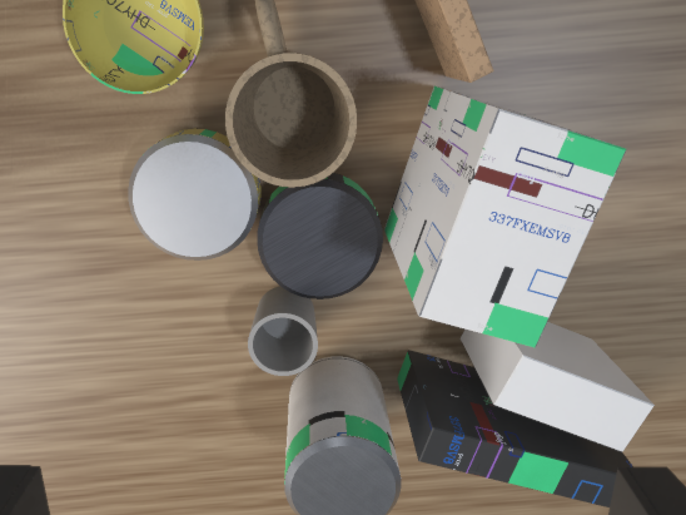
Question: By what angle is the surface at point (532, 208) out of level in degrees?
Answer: roughly 0 deg

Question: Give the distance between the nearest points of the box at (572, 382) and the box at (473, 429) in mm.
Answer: roughly 10 millimeters

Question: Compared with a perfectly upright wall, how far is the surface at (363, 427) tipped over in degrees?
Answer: roughly 0 deg

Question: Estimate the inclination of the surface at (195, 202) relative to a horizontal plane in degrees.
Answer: roughly 0 deg

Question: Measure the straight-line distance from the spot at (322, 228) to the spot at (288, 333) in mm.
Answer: roughly 97 millimeters

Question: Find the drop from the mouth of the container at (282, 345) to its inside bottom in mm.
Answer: roughly 45 millimeters

